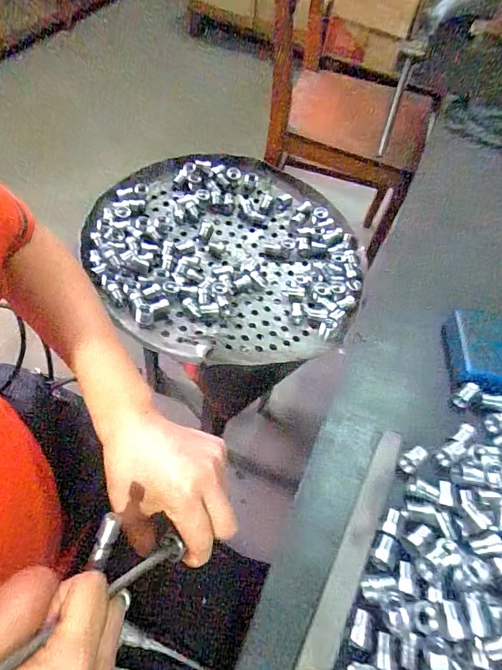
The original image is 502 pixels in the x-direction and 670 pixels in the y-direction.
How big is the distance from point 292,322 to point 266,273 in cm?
9.1

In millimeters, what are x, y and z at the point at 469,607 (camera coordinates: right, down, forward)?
(161, 200, 295)

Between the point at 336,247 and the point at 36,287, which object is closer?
the point at 36,287

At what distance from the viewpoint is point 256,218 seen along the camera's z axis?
0.622 meters

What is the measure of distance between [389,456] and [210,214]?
1.405 feet

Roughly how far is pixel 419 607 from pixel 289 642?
0.104 meters

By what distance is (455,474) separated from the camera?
37.9 cm

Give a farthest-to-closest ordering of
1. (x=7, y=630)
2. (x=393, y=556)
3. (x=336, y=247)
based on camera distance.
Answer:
(x=336, y=247) > (x=393, y=556) > (x=7, y=630)

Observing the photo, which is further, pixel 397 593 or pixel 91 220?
pixel 91 220

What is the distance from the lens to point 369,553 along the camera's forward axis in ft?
1.086

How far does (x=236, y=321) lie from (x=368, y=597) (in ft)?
1.056

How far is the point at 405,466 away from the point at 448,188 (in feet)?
1.293

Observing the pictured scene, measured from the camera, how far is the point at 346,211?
24.51 inches

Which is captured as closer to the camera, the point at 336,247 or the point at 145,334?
the point at 145,334

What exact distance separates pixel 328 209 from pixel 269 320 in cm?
22.4

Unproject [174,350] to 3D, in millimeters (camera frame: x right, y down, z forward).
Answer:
(-89, 17, 456)

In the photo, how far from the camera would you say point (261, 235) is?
0.615 metres

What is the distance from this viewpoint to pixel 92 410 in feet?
0.953

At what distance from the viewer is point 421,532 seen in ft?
1.117

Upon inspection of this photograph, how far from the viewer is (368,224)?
0.600 m

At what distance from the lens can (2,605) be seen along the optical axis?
186mm

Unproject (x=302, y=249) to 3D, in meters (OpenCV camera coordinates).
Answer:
(0.077, -0.129, 0.596)

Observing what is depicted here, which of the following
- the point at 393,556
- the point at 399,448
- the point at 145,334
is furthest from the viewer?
the point at 145,334
